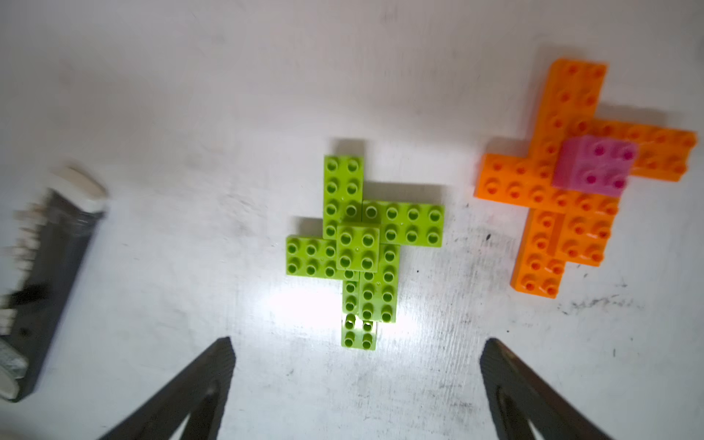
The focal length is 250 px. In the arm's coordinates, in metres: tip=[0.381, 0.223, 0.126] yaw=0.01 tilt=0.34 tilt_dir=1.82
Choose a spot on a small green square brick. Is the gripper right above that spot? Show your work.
Small green square brick: pixel (358, 246)
Spot straight below the gripper: (369, 272)
Error right in the picture ≈ -0.009 m
Error up in the picture ≈ 0.017 m
Picture right, in the arm's axes = (cos(yaw), sin(yaw)) = (cos(0.01), sin(0.01)) = (1.000, 0.010)
Picture up, in the arm's axes = (-sin(yaw), cos(yaw)) = (-0.010, 1.000)
Move = error right · picture right + error up · picture up = -0.009 · (1.000, 0.010) + 0.017 · (-0.010, 1.000) = (-0.009, 0.017) m
Goal = tip + move = (0.381, 0.223) + (-0.009, 0.017) = (0.372, 0.240) m
Length of the move = √((-0.009)² + 0.017²) = 0.019 m
Lined up (within 0.02 m)? 0.019 < 0.02, so yes
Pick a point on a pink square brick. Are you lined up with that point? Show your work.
Pink square brick: pixel (594, 165)
Spot straight below the gripper: (369, 272)
Error right in the picture ≈ 0.139 m
Error up in the picture ≈ 0.071 m
Picture right, in the arm's axes = (cos(yaw), sin(yaw)) = (cos(0.01), sin(0.01)) = (1.000, 0.010)
Picture up, in the arm's axes = (-sin(yaw), cos(yaw)) = (-0.010, 1.000)
Move = error right · picture right + error up · picture up = 0.139 · (1.000, 0.010) + 0.071 · (-0.010, 1.000) = (0.138, 0.072) m
Goal = tip + move = (0.381, 0.223) + (0.138, 0.072) = (0.519, 0.295) m
Length of the move = √(0.138² + 0.072²) = 0.156 m
Lined up (within 0.02 m)? 0.156 ≥ 0.02, so no
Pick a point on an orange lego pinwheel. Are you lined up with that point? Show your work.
Orange lego pinwheel: pixel (564, 182)
Spot straight below the gripper: (369, 272)
Error right in the picture ≈ 0.126 m
Error up in the picture ≈ 0.061 m
Picture right, in the arm's axes = (cos(yaw), sin(yaw)) = (cos(0.01), sin(0.01)) = (1.000, 0.010)
Picture up, in the arm's axes = (-sin(yaw), cos(yaw)) = (-0.010, 1.000)
Move = error right · picture right + error up · picture up = 0.126 · (1.000, 0.010) + 0.061 · (-0.010, 1.000) = (0.125, 0.062) m
Goal = tip + move = (0.381, 0.223) + (0.125, 0.062) = (0.506, 0.285) m
Length of the move = √(0.125² + 0.062²) = 0.140 m
Lined up (within 0.02 m)? 0.140 ≥ 0.02, so no
